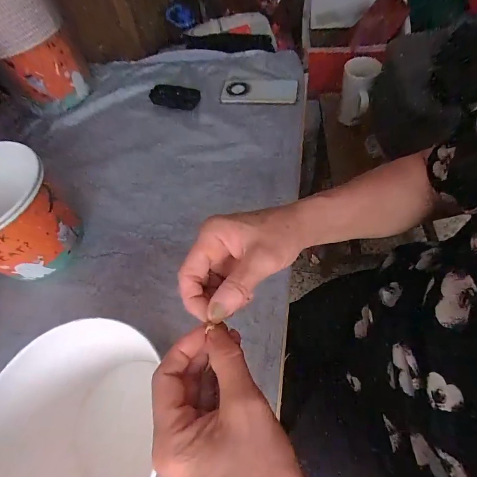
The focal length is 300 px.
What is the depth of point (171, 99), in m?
0.61
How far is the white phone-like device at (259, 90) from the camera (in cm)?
64.0
